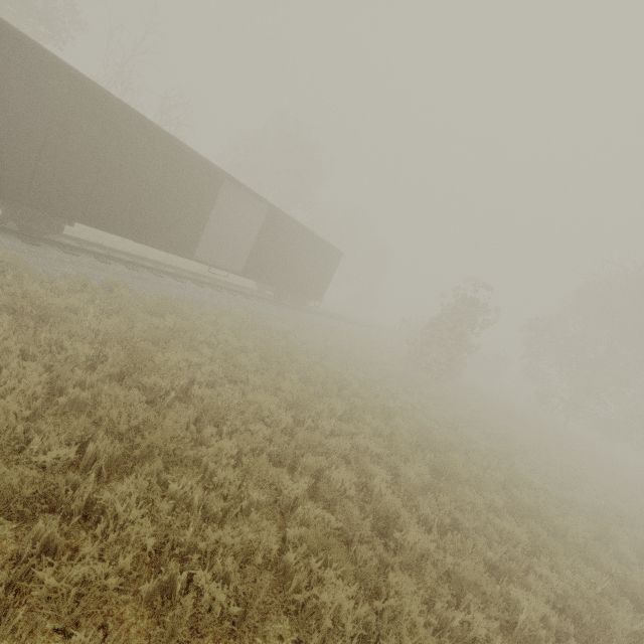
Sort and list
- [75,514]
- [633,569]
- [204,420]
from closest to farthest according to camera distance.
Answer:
1. [75,514]
2. [204,420]
3. [633,569]

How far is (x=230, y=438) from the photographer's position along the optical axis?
555 centimetres

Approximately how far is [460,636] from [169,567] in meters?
3.87

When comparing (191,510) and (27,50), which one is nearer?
(191,510)

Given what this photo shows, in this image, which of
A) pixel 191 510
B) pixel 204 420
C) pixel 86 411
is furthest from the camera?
pixel 204 420

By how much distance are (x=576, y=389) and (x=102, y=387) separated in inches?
1194

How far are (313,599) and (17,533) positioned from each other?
9.78 feet

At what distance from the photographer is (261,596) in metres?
3.10

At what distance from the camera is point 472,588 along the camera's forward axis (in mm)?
4848

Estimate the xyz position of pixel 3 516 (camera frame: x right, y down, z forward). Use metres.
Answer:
(-3.13, 1.91, 3.16)

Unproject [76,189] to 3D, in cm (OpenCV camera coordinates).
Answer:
(-699, -378, 919)

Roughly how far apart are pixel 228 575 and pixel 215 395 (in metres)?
3.57

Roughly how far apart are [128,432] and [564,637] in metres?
7.56

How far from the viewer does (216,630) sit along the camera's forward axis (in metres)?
3.13

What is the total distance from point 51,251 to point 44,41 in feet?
55.1

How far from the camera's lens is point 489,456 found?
33.2 ft

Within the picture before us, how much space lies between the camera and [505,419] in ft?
63.9

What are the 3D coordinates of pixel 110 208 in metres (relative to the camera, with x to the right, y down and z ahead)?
(-6.60, -3.53, 10.03)

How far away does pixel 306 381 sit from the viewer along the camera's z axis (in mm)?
10883

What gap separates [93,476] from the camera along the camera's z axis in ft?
11.9

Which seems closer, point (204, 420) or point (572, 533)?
point (204, 420)

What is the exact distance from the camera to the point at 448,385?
22719 millimetres

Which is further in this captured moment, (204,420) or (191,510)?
(204,420)
